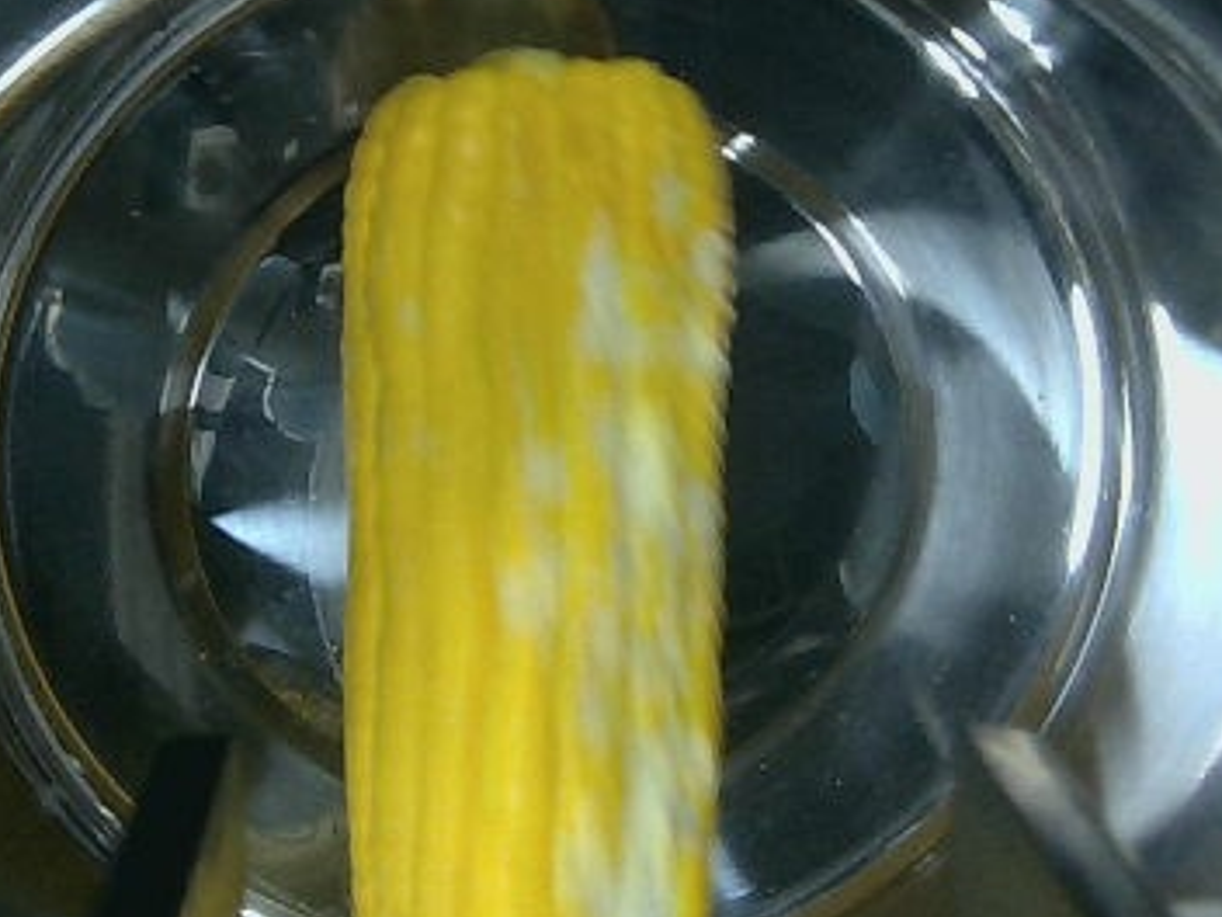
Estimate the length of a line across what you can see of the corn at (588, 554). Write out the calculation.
Actual size ≈ 4.6 cm
Edges: (352, 554), (720, 554)
Apparent size = 720 - 352 = 368 px
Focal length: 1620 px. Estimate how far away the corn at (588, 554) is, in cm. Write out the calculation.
Depth = focal length * actual size / apparent size = 1620 * 4.6 / 368 = 20.2 cm
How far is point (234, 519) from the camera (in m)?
0.282
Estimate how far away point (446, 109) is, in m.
0.209
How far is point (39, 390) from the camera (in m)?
0.258
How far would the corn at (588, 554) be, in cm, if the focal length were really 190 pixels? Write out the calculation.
Depth = focal length * actual size / apparent size = 190 * 4.6 / 368 = 2.4 cm
